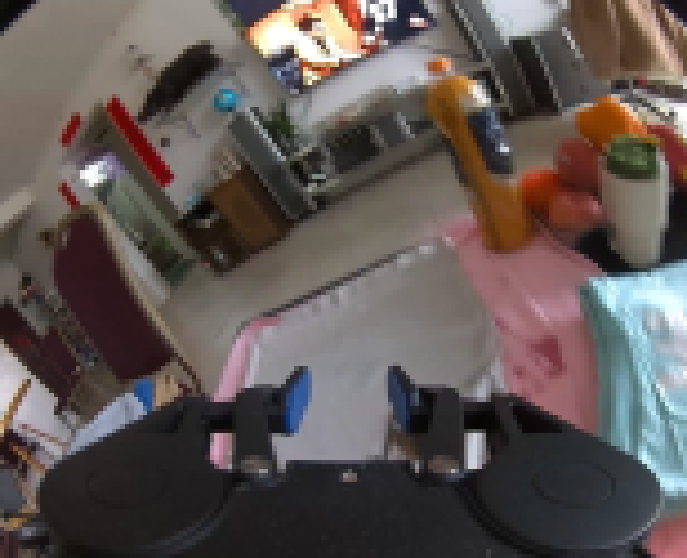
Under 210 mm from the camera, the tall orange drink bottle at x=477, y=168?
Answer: no
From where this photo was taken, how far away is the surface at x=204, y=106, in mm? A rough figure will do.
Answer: 1966 mm
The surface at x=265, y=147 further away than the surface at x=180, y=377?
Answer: yes
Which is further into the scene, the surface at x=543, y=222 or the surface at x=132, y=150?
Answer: the surface at x=132, y=150
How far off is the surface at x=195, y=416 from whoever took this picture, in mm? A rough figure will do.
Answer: 73 mm
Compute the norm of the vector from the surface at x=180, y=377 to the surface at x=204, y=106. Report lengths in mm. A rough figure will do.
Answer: 2256 mm
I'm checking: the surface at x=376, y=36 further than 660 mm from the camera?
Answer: yes
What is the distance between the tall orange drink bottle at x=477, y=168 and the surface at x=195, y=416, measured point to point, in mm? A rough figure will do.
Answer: 406 mm
